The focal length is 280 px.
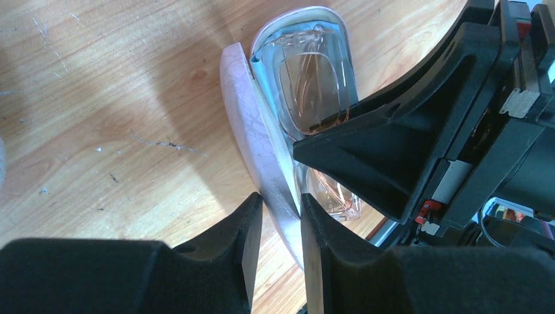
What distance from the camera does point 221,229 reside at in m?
0.090

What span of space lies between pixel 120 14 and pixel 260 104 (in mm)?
75

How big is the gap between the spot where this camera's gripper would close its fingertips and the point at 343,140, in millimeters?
44

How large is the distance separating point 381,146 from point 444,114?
0.035 meters

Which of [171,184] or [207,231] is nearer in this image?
[207,231]

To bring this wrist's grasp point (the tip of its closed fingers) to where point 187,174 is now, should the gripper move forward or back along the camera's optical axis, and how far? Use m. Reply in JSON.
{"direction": "forward", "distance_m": 0.024}

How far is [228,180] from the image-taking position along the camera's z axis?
0.193 metres

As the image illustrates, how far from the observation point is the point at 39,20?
11.2cm

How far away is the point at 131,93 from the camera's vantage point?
0.140 metres

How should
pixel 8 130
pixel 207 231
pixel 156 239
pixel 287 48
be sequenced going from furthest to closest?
pixel 156 239, pixel 287 48, pixel 8 130, pixel 207 231

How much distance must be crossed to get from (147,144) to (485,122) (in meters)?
0.159

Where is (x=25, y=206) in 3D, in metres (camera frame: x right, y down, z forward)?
(-0.119, 0.022, 0.129)

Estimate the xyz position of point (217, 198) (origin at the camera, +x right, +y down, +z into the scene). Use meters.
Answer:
(-0.044, 0.026, 0.192)

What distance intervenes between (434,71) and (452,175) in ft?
0.156

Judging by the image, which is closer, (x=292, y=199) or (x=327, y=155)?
(x=292, y=199)

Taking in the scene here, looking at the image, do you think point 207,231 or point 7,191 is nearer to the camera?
point 207,231

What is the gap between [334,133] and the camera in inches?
6.01

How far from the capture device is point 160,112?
151 millimetres

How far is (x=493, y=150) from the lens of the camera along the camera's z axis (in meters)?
0.103

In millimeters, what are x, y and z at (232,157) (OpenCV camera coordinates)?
(-34, -2, 188)

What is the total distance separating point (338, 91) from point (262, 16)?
6.4cm

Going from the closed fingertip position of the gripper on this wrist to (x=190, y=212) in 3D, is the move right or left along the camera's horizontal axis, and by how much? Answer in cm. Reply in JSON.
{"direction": "left", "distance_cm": 5.9}

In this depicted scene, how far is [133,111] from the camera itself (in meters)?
0.144

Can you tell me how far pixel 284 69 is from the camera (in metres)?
0.161

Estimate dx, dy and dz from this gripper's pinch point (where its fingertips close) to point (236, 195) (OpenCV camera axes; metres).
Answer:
(-0.032, 0.007, 0.053)

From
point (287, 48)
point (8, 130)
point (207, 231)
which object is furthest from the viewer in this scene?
point (287, 48)

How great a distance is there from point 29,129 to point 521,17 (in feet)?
0.676
